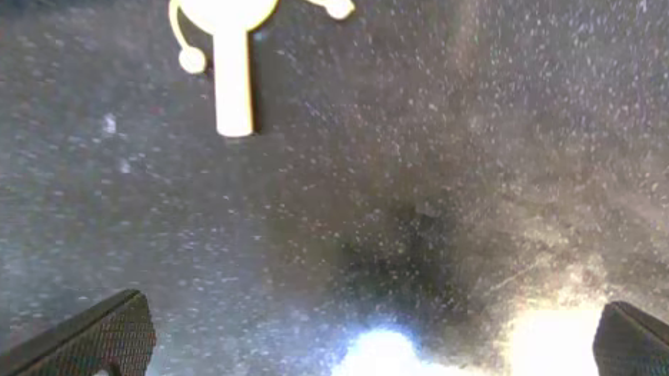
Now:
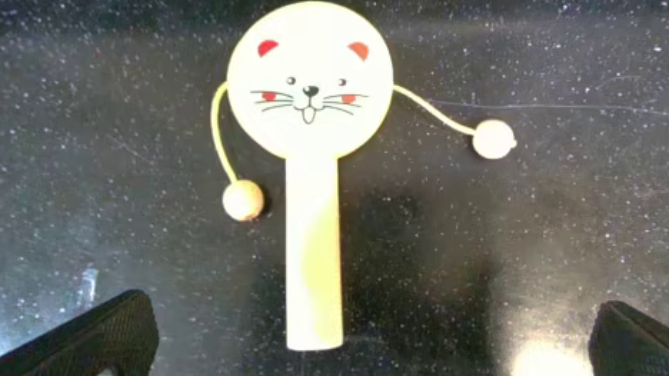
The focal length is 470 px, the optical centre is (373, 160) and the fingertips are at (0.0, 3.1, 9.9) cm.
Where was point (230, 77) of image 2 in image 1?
out of view
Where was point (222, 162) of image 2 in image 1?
[177, 37]
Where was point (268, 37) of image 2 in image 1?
out of view
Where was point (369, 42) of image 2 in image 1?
out of view
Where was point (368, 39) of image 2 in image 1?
out of view
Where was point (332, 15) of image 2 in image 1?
out of view
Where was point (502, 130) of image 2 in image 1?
[342, 0]
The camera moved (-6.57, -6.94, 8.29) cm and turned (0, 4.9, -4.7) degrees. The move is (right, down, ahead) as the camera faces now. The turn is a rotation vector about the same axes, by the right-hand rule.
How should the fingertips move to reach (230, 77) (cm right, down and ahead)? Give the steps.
Same point in image 1: out of view, so can't triangulate
Depth: about 13.4 cm
Right of the camera = (x - centre x) * depth / focal length = (230 - 373) * 13.4 / 470 = -4.1 cm
Down from the camera = (y - centre y) * depth / focal length = (77 - 160) * 13.4 / 470 = -2.4 cm
From the fingertips = (right, down, depth) - fingertips = (-4.1, -2.4, 13.4) - (0.0, 3.1, 9.9) = (-4.1, -5.5, 3.5) cm
If I closed now, would that point be between the fingertips? no
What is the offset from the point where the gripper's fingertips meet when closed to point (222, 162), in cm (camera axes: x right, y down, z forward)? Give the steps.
Same point in image 1: (177, 37)
Lens distortion: small
Corrected for the turn = (177, 37) rotated by (0, -4.9, 4.7) degrees = (139, 14)
Shift in y = 14 - 162 = -148 px
Pixels from centre = 14 - 160 = -146 px
Depth = (focal length * move down - pixels from centre * move ahead) / shift = (470 * (-6.94) - (-146) * 8.29) / (-148) = (-3261.8 - (-1210.34)) / (-148) = -2051.46 / (-148) = 13.9 cm
Right of the camera = (x - centre x) * depth / focal length = (222 - 373) * 13.9 / 470 = -4.5 cm
Down from the camera = (y - centre y) * depth / focal length = (162 - 160) * 13.9 / 470 = 0.1 cm
From the fingertips = (right, down, depth) - fingertips = (-4.5, 0.1, 13.9) - (0.0, 3.1, 9.9) = (-4.5, -3.0, 4.0) cm
If I closed now, would that point be between the fingertips? no
